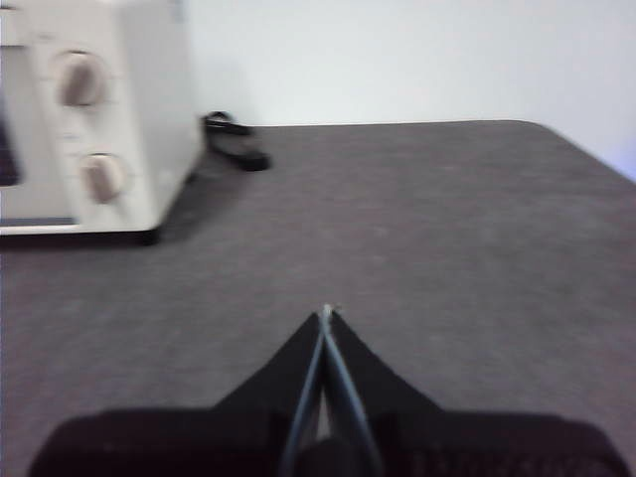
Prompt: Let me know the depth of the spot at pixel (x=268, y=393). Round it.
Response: ~3 in.

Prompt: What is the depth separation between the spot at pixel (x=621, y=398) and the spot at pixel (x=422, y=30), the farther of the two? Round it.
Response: ~16 in.

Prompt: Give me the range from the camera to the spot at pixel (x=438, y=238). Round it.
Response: ~17 in.

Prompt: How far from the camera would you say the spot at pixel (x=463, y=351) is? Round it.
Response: ~12 in.

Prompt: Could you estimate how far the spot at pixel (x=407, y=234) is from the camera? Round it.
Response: ~17 in.

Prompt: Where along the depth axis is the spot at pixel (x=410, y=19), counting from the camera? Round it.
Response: ~26 in.

